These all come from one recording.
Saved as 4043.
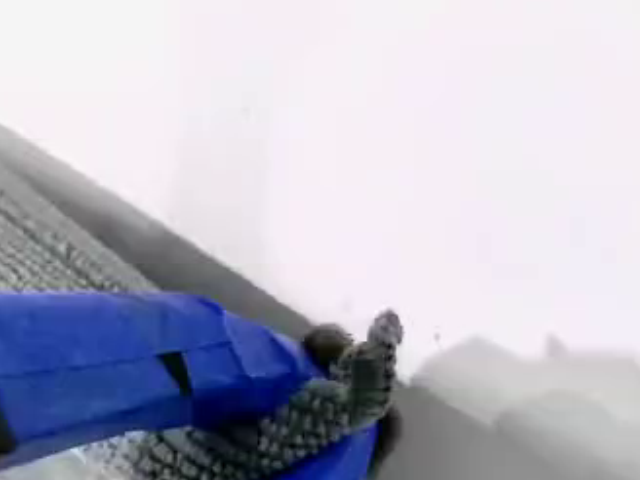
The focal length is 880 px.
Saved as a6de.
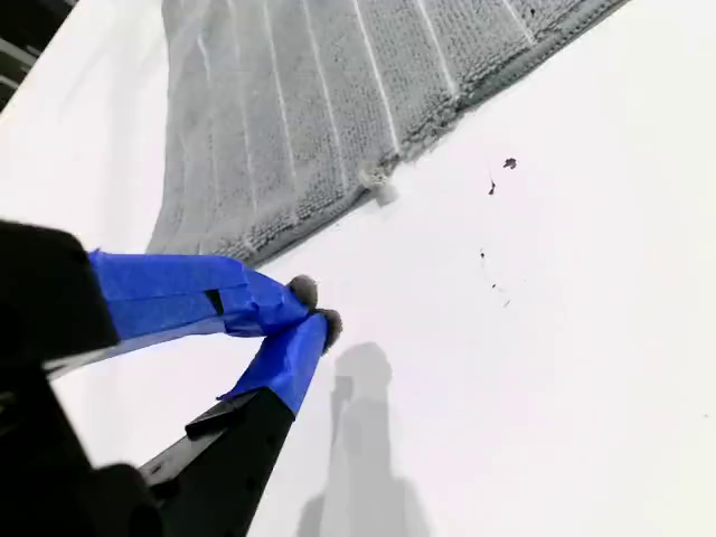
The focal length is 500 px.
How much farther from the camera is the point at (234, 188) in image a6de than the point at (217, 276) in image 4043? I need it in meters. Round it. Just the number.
0.08

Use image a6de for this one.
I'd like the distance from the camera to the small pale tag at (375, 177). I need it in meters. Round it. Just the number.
0.18

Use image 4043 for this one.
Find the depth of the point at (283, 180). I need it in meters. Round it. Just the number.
0.15

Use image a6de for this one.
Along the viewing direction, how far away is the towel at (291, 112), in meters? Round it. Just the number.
0.23

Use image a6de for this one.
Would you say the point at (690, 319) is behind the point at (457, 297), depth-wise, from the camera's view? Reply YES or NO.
NO.

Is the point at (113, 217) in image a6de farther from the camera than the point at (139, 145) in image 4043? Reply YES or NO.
YES.

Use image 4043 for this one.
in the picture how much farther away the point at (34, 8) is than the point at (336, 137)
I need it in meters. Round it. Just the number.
0.03

